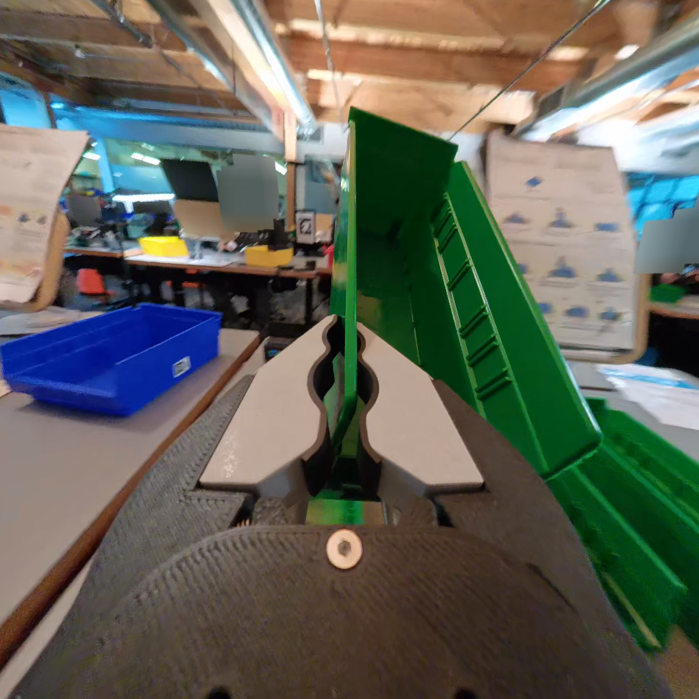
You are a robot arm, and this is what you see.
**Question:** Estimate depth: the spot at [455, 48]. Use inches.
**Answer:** about 167in

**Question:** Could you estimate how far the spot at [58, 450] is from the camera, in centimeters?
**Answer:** about 41cm

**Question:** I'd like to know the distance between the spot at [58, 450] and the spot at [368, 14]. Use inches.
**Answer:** about 193in

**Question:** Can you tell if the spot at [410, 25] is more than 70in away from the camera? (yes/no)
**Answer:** yes

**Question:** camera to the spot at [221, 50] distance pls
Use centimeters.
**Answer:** about 348cm

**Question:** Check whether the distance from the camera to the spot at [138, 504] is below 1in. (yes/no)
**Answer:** no

